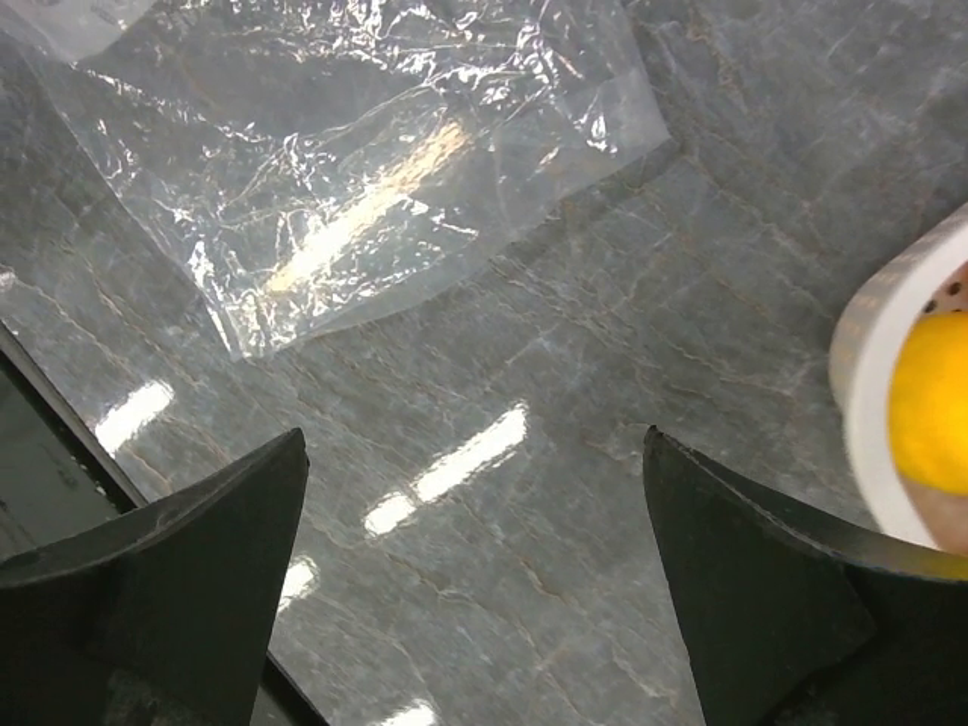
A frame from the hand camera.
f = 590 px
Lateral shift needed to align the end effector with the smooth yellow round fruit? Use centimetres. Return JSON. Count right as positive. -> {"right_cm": 16.9}
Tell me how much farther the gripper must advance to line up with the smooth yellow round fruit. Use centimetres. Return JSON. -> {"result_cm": 5.3}
